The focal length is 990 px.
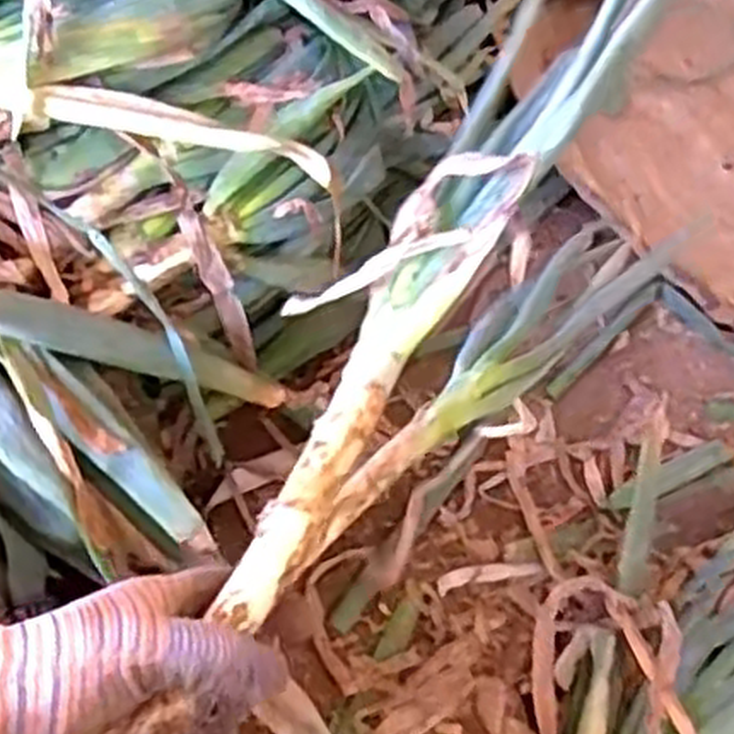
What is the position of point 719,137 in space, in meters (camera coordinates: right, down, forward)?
(0.425, -0.278, 1.185)

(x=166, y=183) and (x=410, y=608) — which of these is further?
(x=410, y=608)

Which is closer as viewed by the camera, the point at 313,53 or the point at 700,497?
the point at 313,53

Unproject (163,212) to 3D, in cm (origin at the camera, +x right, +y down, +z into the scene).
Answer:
(-14.4, -10.9, 69.1)

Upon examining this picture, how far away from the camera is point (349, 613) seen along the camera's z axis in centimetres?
77.3

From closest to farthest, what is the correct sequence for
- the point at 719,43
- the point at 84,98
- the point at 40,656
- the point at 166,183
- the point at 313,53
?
the point at 40,656, the point at 84,98, the point at 166,183, the point at 313,53, the point at 719,43

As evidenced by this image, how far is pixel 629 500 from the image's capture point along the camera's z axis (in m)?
0.870

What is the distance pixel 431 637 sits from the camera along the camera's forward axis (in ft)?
2.519

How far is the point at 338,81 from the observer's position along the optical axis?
73.0cm

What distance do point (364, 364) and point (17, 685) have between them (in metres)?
0.204

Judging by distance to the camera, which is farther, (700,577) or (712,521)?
(712,521)

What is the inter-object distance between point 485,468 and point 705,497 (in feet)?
0.646

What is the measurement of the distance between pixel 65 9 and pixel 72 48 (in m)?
0.034

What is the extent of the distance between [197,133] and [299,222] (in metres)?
0.131

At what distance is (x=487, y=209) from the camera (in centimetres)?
51.8

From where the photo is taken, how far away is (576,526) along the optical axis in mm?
852

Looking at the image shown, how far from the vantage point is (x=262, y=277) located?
0.739 m

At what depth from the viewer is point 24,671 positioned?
1.167 ft

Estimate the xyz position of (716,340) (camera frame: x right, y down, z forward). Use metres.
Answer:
(0.352, -0.027, 1.000)

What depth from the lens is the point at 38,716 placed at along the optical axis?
354 millimetres

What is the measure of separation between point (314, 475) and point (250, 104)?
36.5cm

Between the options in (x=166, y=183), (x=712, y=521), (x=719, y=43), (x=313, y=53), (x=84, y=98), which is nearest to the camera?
(x=84, y=98)

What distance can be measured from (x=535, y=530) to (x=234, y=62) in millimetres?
452
